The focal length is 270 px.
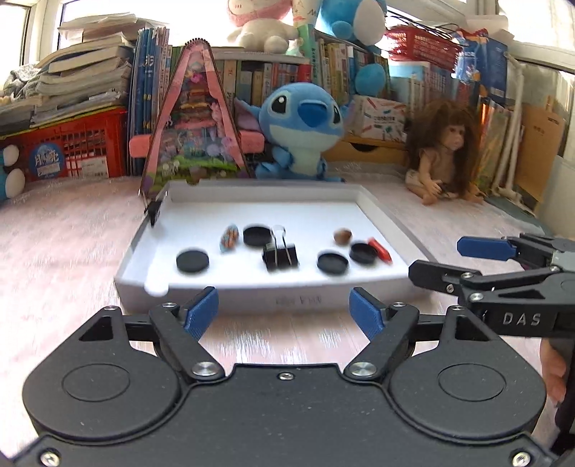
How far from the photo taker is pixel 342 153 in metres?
0.561

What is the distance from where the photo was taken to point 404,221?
40.4 centimetres

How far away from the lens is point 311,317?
8.59 inches

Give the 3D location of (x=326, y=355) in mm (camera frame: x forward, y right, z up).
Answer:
(185, 31, -98)

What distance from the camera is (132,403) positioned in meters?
0.041

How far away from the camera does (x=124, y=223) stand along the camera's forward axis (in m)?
0.311

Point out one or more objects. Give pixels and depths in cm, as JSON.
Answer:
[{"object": "doll", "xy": [444, 151], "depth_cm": 51.0}, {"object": "pink triangular display", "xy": [194, 119], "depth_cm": 37.8}, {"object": "blue Stitch plush", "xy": [300, 129], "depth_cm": 41.0}, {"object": "black binder clip", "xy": [280, 253], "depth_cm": 27.1}, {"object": "white shallow box", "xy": [272, 301], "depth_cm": 20.7}]

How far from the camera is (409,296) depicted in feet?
0.788

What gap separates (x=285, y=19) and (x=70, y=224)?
1.987 feet

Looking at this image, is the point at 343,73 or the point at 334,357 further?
the point at 343,73

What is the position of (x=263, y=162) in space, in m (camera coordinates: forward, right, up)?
(0.459, -0.039, 0.112)

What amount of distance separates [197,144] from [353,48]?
0.435m

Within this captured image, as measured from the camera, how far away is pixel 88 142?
1.289 feet

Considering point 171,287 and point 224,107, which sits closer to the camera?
point 171,287

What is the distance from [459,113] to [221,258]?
0.552 metres

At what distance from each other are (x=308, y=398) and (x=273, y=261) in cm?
21.7

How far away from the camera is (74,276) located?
0.211 m

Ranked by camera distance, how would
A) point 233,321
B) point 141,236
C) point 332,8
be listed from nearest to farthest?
point 233,321 → point 141,236 → point 332,8
